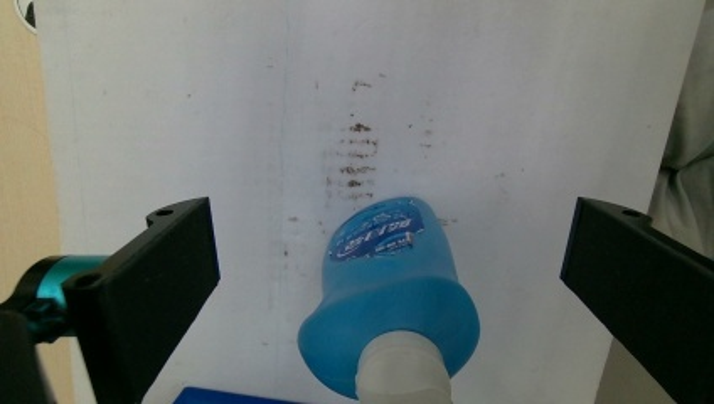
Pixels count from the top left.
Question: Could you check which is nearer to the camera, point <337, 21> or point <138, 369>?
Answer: Point <138, 369>, I think.

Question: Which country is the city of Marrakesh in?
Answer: Marrakesh is in Morocco.

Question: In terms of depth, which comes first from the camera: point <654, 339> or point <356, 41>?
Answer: Point <654, 339> is closer.

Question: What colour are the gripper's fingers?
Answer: The gripper's fingers are black.

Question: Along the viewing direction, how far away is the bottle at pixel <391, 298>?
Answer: It's roughly 14.9 cm from the lens.

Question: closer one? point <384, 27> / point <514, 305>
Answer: Closer: point <384, 27>

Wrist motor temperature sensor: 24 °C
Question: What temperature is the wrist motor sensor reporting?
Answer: 24 °C

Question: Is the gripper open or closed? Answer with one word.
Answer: Open

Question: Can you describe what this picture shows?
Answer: A blue plastic bottle with a pale cap is on a white surface with dark smudges, between two black gripper fingers.

